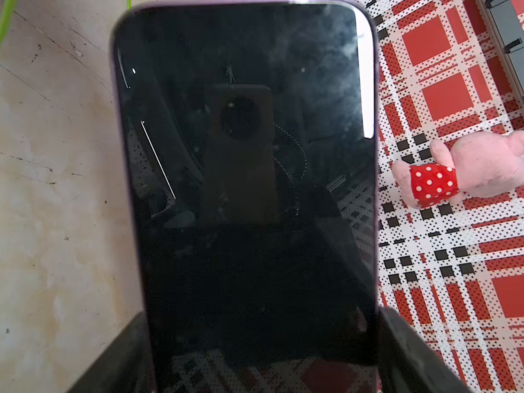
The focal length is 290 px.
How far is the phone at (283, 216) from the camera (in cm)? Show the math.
True size ≈ 7.2 cm
Edges: (133, 218), (375, 215)
Size in the image = sqrt((375 - 133)^2 + (218 - 215)^2) = 242 px
Distance = focal length * true size / size in the image = 290 * 7.2 / 242 = 8.6 cm
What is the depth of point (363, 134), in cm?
8.5
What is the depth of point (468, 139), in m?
0.471
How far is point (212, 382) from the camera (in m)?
0.092
